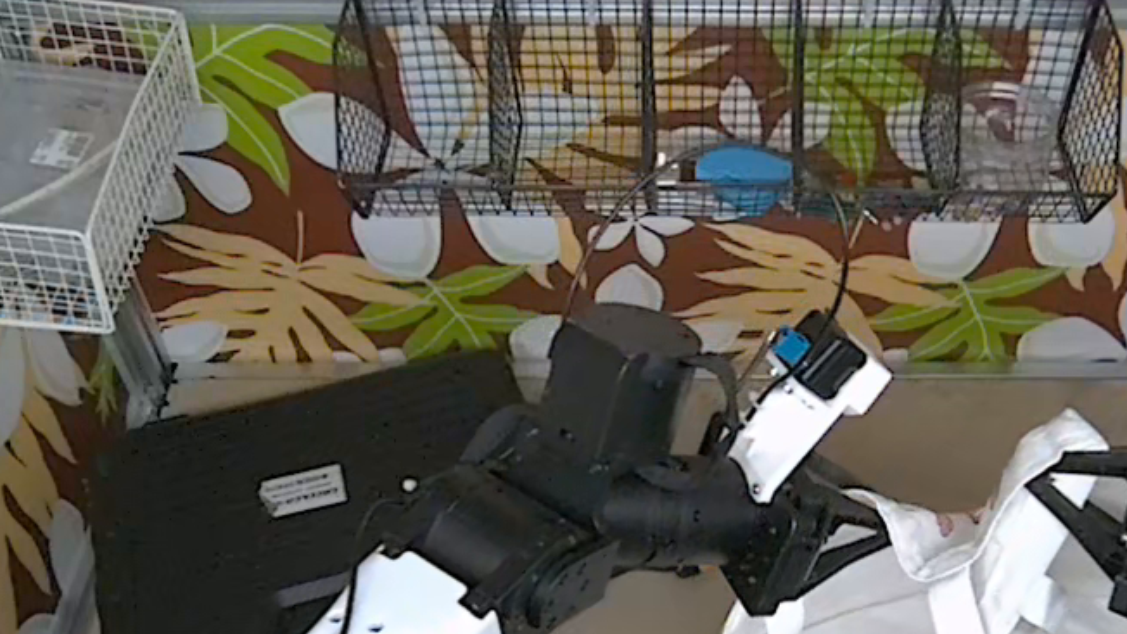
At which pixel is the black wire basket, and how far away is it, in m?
(891, 80), 0.993 m
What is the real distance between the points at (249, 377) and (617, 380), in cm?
82.9
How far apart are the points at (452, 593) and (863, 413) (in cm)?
23.2
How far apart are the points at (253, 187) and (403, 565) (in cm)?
70.6
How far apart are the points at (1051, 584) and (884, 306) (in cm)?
62.5
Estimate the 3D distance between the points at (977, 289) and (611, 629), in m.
0.478
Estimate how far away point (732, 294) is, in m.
1.198
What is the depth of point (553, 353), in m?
0.558
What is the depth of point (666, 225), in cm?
114.8
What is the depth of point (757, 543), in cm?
64.3
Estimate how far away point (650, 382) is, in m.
0.566
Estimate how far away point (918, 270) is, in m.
1.184
